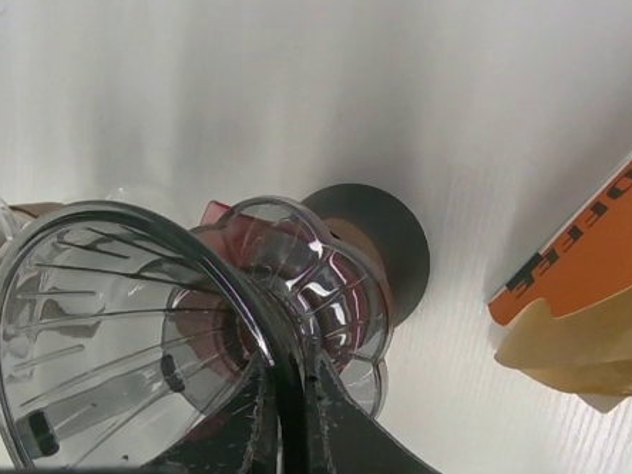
Which is more close to camera, point x=550, y=469 or point x=180, y=295? Use a full sentence.
Of point x=550, y=469 and point x=180, y=295, nearest the camera position is point x=180, y=295.
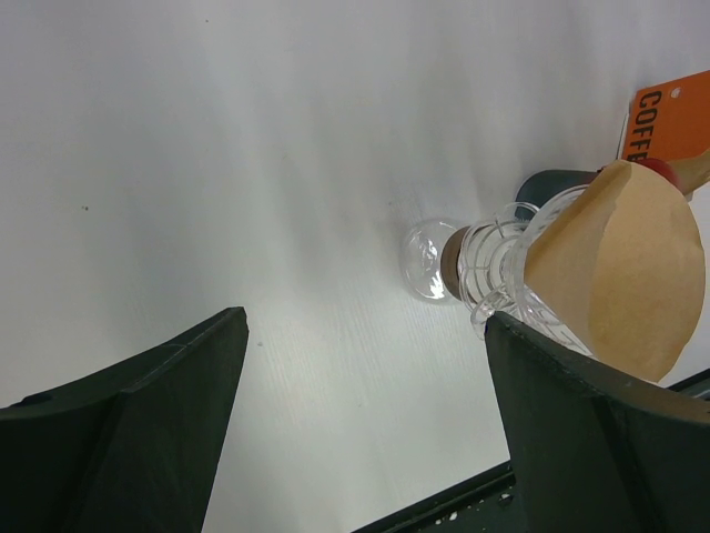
Which is more close to camera, point x=107, y=499 or point x=391, y=84? Use a full sentence.
Of point x=107, y=499 and point x=391, y=84, nearest the camera position is point x=107, y=499.
